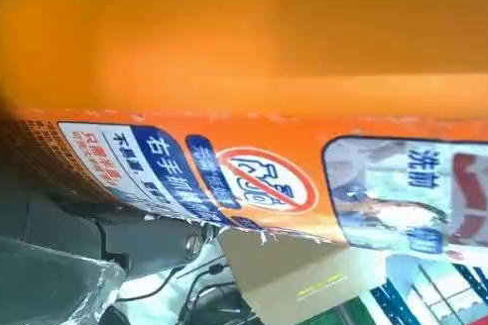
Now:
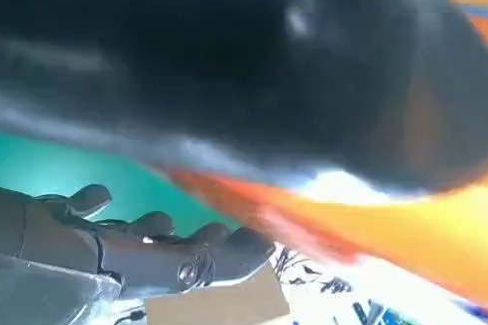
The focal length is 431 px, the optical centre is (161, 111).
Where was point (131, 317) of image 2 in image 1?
[210, 271]
